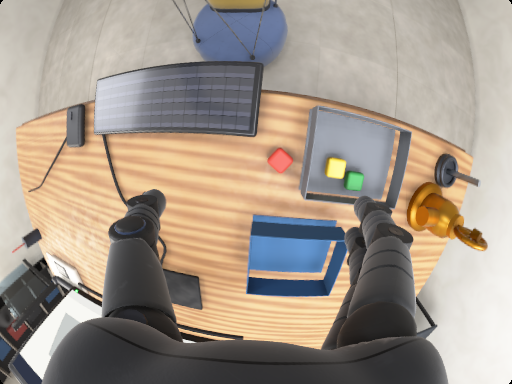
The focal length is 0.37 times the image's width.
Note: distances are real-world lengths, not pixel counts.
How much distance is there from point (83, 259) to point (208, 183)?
0.78m

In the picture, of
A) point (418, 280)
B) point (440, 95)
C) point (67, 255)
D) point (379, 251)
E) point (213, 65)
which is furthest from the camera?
point (440, 95)

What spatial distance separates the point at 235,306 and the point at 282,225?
391mm

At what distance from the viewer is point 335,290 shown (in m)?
0.55

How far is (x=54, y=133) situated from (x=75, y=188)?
250mm

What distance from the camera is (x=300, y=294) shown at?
43.6 cm

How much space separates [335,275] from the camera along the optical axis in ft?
1.36

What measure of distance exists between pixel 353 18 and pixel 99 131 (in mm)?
1569

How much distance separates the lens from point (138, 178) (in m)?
0.46

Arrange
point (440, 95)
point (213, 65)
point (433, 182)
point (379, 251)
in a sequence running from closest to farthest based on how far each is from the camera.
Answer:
1. point (379, 251)
2. point (213, 65)
3. point (433, 182)
4. point (440, 95)

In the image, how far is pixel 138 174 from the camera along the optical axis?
1.486 feet

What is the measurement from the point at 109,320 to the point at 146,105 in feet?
1.56

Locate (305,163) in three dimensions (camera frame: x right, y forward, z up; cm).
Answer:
(10.6, 39.6, 6.1)

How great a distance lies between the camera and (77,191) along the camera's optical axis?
0.48 meters

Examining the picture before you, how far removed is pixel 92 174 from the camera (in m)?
0.46

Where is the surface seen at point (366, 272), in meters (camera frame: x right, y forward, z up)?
(0.043, 0.061, -0.031)

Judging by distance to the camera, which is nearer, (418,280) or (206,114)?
(206,114)

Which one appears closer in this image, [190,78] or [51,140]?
[190,78]

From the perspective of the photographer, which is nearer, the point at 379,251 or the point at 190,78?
the point at 379,251

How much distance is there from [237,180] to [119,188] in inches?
14.18

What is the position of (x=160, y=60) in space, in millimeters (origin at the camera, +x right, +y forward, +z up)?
(-647, 969, 891)

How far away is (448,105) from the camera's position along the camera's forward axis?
2.990ft

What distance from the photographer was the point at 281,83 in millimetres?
1012
